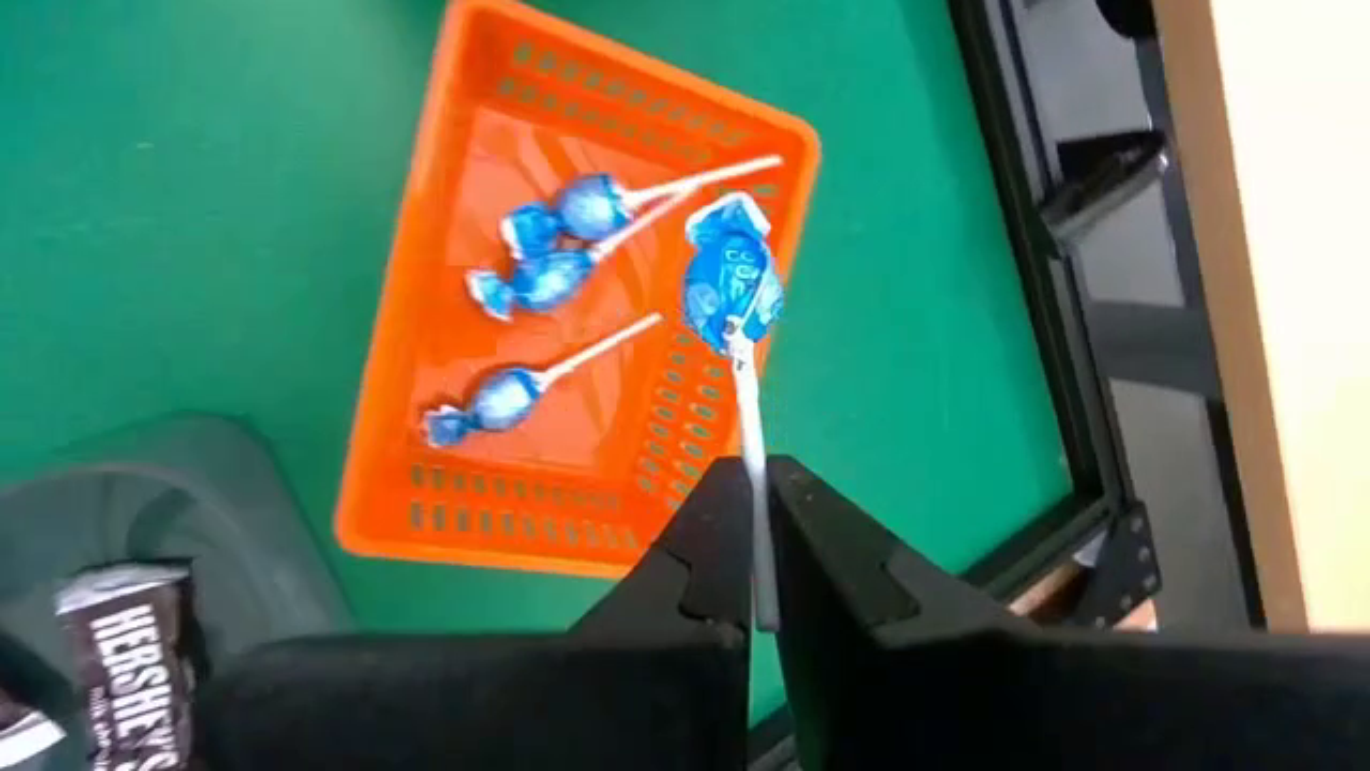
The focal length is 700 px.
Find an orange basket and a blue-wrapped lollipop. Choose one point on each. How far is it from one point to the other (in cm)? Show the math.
Orange basket: at (553, 108), depth ≈ 22.7 cm
Blue-wrapped lollipop: at (506, 397), depth ≈ 23.5 cm
Offset in the image plane ≈ 9.6 cm
Depth offset = 23.5 − 22.7 = 0.8 cm
Total distance = √(offset in the image plane² + depth offset²) = √(9.6² + 0.8²) = 9.6 cm
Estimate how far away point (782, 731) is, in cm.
32.1
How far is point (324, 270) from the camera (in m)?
0.225
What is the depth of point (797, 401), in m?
0.301
